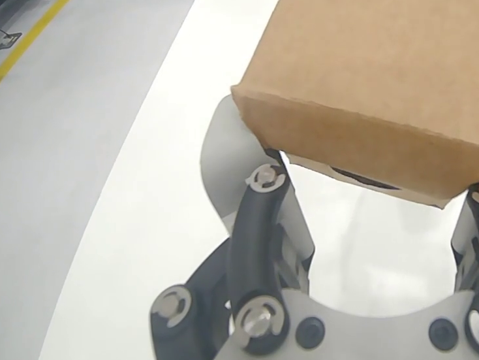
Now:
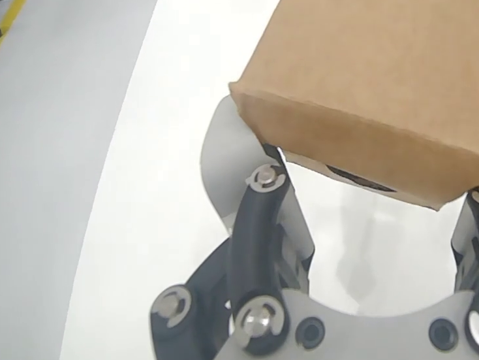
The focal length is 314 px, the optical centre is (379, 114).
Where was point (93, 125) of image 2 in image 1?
[73, 181]
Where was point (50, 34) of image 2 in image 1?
[44, 86]
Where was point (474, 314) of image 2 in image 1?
on the gripper
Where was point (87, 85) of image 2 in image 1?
[73, 139]
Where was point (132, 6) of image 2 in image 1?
[130, 65]
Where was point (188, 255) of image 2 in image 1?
hidden
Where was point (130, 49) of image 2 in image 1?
[122, 107]
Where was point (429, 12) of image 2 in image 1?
moved
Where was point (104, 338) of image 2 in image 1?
out of view
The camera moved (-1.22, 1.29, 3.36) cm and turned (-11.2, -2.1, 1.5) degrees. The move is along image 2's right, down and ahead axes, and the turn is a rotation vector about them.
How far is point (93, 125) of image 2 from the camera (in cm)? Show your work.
Match in image 1: (73, 181)
Lens distortion: too large to triangulate
Depth by eye ≈ 105.6 cm
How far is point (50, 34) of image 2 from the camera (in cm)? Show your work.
Match in image 1: (44, 86)
Lens distortion: too large to triangulate
Depth by eye ≈ 129.1 cm
